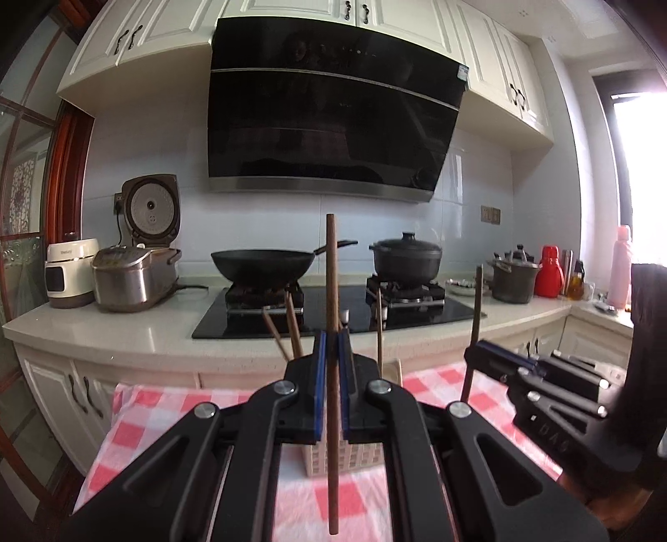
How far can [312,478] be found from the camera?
27.4cm

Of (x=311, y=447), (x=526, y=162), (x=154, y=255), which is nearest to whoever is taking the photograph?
(x=311, y=447)

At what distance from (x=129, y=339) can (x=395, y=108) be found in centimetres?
104.9

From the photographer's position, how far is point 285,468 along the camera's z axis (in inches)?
11.33

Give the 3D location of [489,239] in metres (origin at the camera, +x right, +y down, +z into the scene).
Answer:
(0.912, -0.205, 1.288)

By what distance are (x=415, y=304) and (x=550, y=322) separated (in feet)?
1.985

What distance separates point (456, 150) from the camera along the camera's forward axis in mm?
1140

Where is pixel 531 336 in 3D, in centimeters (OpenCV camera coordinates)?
(71.4, 22.2, 70.2)

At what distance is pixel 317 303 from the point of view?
0.786 metres

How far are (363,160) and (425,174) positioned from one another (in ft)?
0.907

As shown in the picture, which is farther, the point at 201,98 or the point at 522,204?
the point at 522,204

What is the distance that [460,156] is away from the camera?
1151 mm

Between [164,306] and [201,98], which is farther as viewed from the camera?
[201,98]

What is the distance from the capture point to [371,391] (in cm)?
7.6

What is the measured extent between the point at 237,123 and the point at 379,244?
62.0cm

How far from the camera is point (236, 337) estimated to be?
1.681 feet

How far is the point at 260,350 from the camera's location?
0.475 meters
